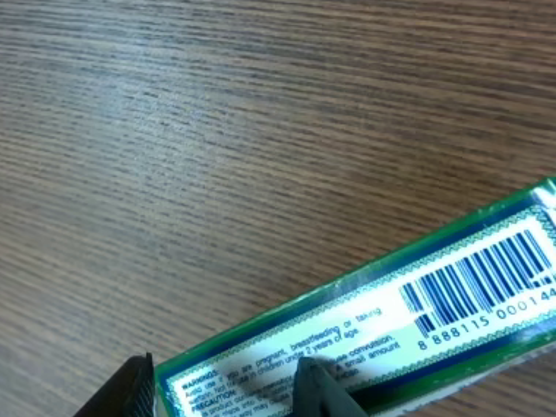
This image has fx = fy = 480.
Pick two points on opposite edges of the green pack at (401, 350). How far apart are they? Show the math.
True size ≈ 2.7 cm
Endpoints: (366, 263), (423, 403)
Apparent size = √((423 − 366)² + (403 − 263)²) = 151 px
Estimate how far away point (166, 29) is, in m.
0.14
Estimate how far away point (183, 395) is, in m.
0.10
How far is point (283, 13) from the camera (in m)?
0.12
